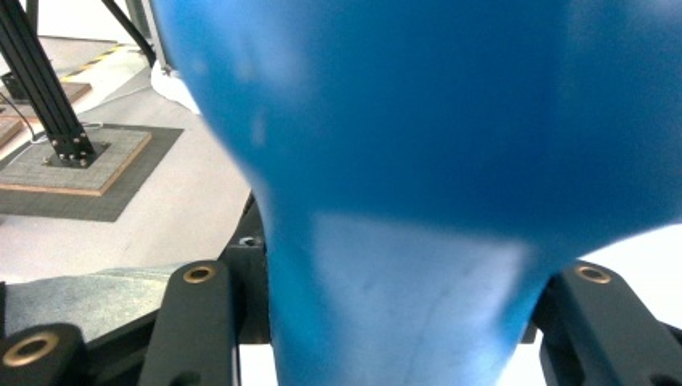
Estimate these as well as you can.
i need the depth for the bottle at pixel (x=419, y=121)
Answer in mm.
46 mm
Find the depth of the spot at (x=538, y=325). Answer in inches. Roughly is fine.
3 in
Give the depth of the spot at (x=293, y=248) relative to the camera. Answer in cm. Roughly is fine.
7 cm
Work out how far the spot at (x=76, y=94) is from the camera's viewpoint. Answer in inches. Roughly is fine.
72 in
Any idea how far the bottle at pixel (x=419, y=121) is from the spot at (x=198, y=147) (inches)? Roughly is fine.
65 in
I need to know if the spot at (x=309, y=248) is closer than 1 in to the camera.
No
